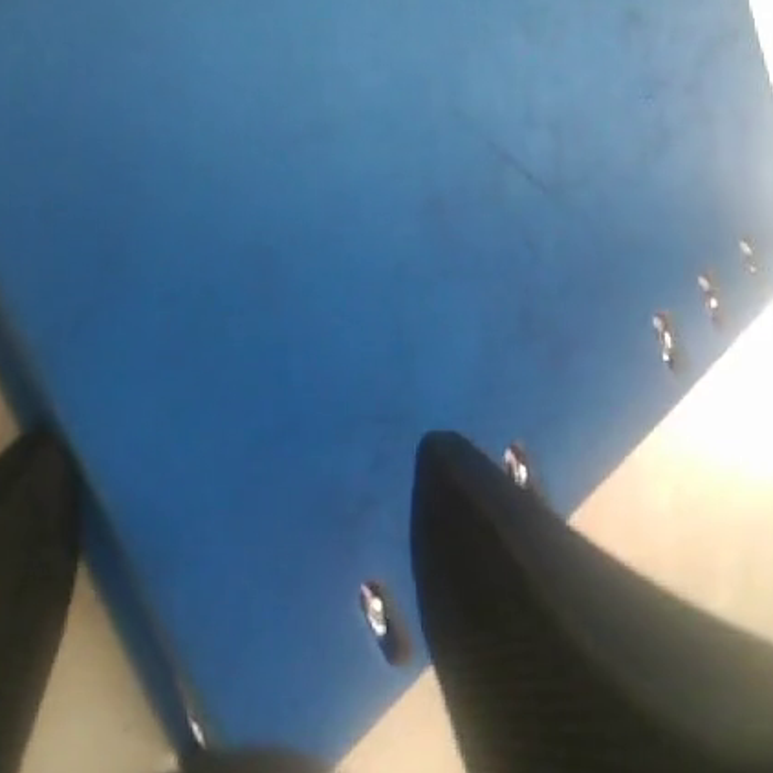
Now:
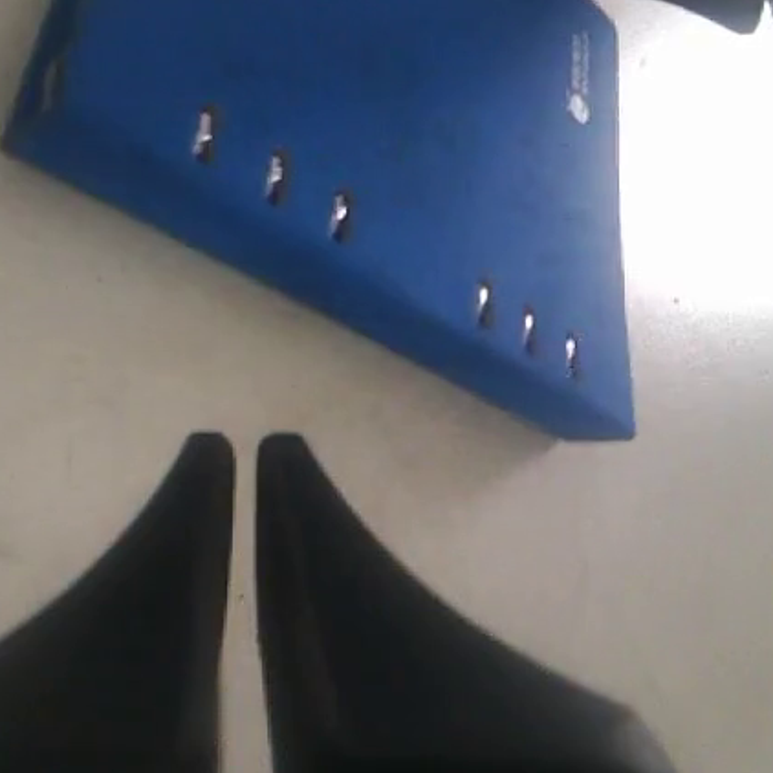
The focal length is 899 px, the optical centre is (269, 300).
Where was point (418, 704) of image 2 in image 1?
on the gripper
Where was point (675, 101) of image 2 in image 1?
out of view
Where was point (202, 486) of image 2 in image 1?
on the gripper
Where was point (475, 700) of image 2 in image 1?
on the gripper
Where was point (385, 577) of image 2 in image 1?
on the gripper
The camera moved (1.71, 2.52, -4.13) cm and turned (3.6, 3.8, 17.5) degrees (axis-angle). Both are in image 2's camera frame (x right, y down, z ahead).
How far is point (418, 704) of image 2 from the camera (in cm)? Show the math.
Same point in image 1: it moves with the camera, so can't triangulate
Estimated depth ≈ 5.8 cm
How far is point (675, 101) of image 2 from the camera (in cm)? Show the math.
Same point in image 1: out of view, so can't triangulate
Estimated depth ≈ 36.3 cm
